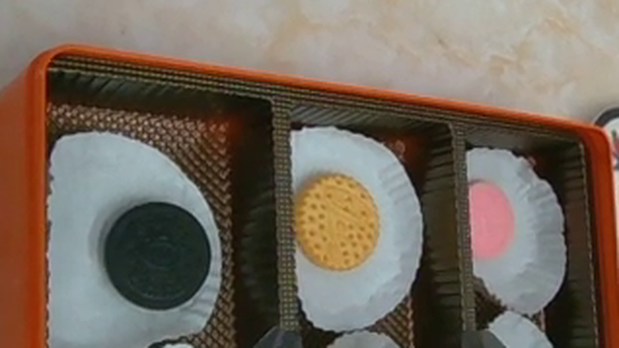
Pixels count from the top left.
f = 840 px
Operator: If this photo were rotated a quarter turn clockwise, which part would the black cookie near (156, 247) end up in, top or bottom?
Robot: top
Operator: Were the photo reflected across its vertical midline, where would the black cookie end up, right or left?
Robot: right
